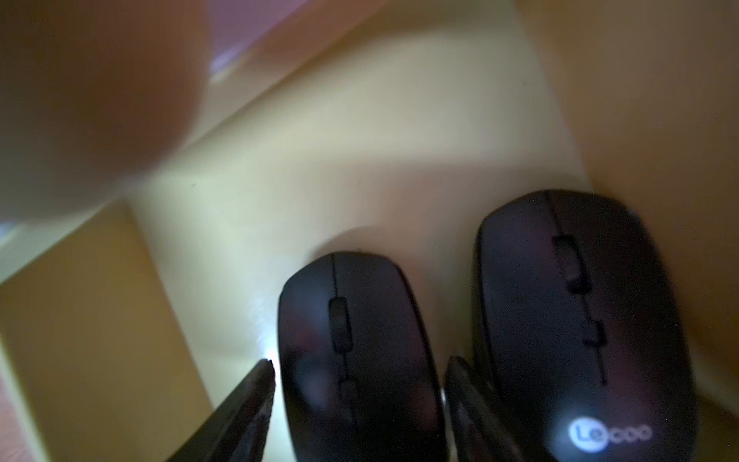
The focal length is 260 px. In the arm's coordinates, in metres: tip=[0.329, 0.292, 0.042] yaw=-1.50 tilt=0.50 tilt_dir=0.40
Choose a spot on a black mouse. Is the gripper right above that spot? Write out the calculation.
Black mouse: pixel (360, 382)
Going straight down, the gripper lands at: (364, 374)
Offset right in the picture: about 0.001 m
Offset up in the picture: about 0.004 m
Picture right, in the arm's axes = (cos(yaw), sin(yaw)) = (cos(-1.50), sin(-1.50)) = (0.071, -0.997)
Picture up, in the arm's axes = (-sin(yaw), cos(yaw)) = (0.997, 0.071)
Move = offset right * picture right + offset up * picture up = 0.001 * (0.071, -0.997) + 0.004 * (0.997, 0.071) = (0.004, -0.001) m
Target = tip + move = (0.329, 0.292) + (0.004, -0.001) = (0.333, 0.291) m
Distance to move = sqrt(0.004^2 + (-0.001)^2) = 0.004 m
Lined up (within 0.02 m)? 0.004 < 0.02, so yes
